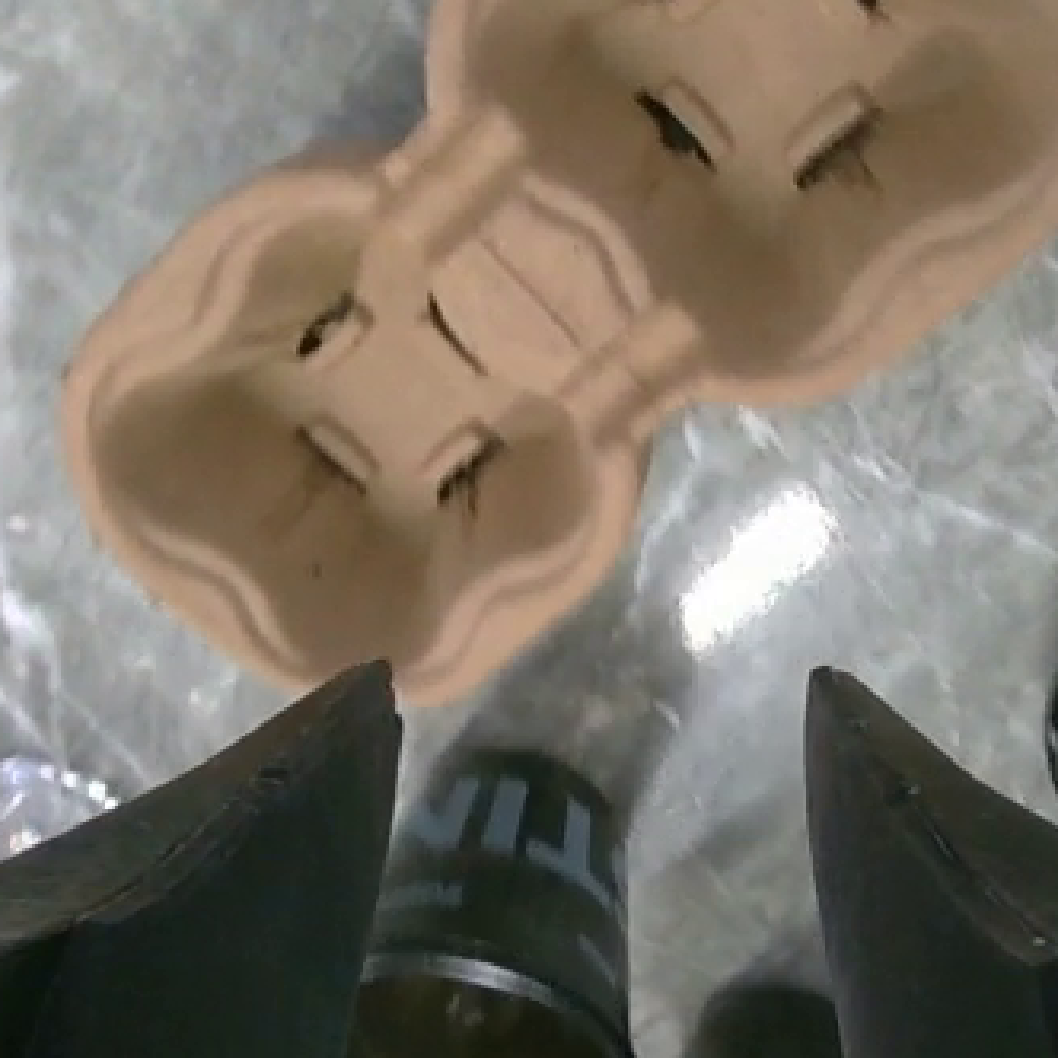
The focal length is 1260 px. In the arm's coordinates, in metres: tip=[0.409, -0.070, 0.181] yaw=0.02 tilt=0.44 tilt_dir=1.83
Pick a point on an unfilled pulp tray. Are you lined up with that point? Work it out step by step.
Unfilled pulp tray: at (584, 333)
Going straight down, the gripper lands at: (678, 416)
Offset right in the image ≈ -0.017 m
Offset up in the image ≈ 0.016 m
Image right, in the arm's axes = (cos(yaw), sin(yaw)) = (cos(0.02), sin(0.02)) = (1.000, 0.020)
Image up, in the arm's axes = (-sin(yaw), cos(yaw)) = (-0.020, 1.000)
Move = offset right · image right + offset up · image up = -0.017 · (1.000, 0.020) + 0.016 · (-0.020, 1.000) = (-0.017, 0.016) m
Goal = tip + move = (0.409, -0.070) + (-0.017, 0.016) = (0.392, -0.054) m
Distance to move = √((-0.017)² + 0.016²) = 0.023 m
Lined up (within 0.02 m)? 0.023 ≥ 0.02, so no
